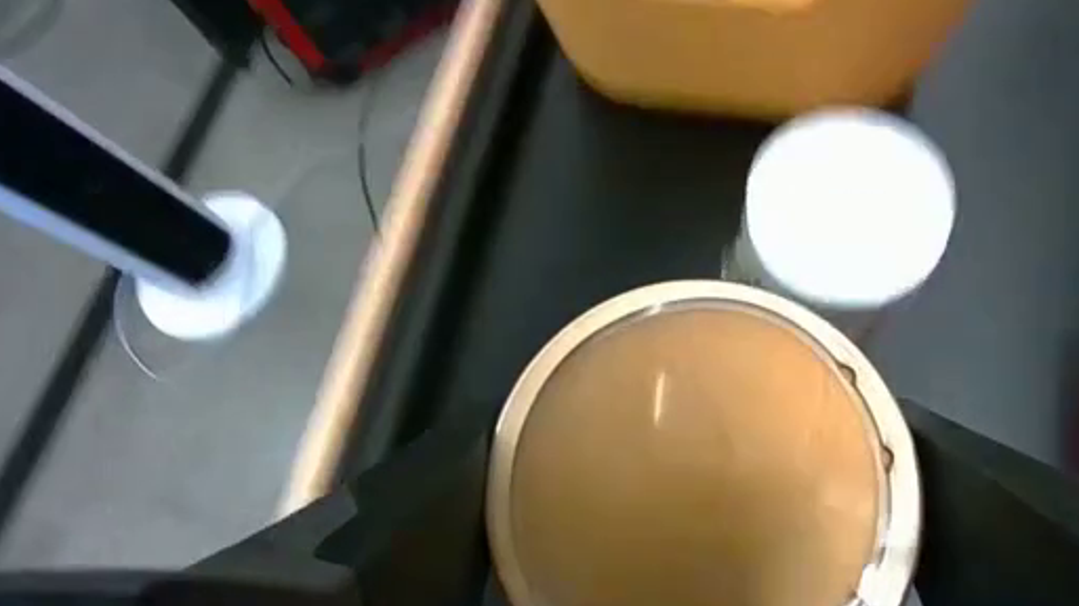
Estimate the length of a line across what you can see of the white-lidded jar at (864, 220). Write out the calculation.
Actual span ≈ 4.5 cm
Edge pixels: (751, 168), (941, 256)
Apparent span = √((941 - 751)² + (256 - 168)²) = 209 px
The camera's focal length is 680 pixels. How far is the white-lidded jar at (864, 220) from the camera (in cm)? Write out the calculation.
Depth = focal length · actual span / apparent span = 680 · 4.5 / 209 = 14.6 cm
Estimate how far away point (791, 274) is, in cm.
14.4
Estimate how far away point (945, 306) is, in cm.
24.6
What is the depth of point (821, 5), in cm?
21.3
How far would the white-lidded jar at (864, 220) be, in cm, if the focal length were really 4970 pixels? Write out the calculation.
Depth = focal length · actual span / apparent span = 4970 · 4.5 / 209 = 107.0 cm
